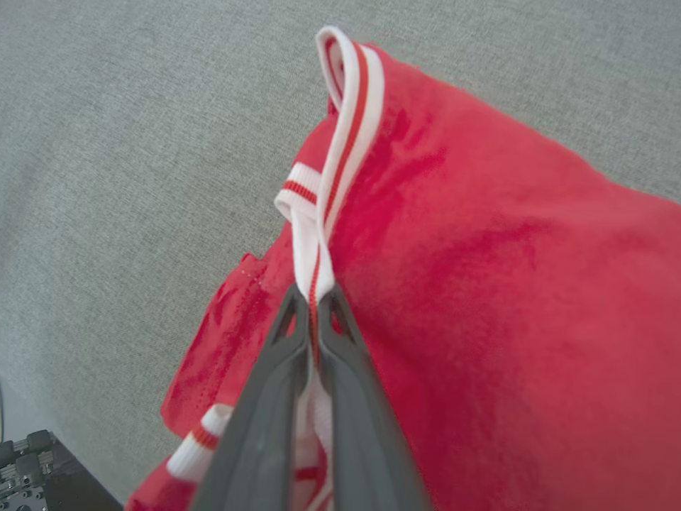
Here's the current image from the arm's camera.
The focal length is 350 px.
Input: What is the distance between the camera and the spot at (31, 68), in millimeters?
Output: It's about 232 millimeters away.
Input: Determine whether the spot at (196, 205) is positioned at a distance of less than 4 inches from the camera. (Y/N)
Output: N
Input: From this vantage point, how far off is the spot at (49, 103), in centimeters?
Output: Roughly 21.7 centimeters from the viewpoint.
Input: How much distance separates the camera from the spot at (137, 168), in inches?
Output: The camera is 7.3 inches from the spot at (137, 168).
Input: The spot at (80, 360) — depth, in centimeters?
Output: About 16.8 centimeters from the camera.
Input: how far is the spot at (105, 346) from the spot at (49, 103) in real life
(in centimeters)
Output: I get 16.6 centimeters.
